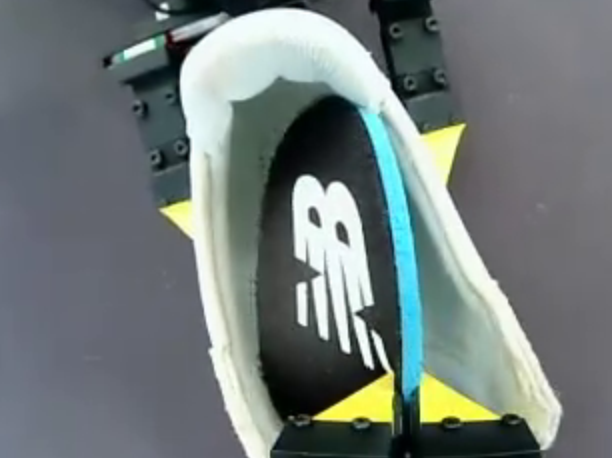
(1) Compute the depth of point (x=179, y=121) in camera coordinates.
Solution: It's 14.9 centimeters away.
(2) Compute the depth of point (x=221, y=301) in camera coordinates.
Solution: It's 11.6 centimeters away.
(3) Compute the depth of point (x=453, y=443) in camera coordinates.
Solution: It's 7.3 centimeters away.
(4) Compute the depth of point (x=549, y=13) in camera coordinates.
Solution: It's 19.2 centimeters away.
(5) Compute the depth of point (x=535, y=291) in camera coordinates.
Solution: It's 18.1 centimeters away.
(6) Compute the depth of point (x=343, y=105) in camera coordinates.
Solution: It's 11.1 centimeters away.
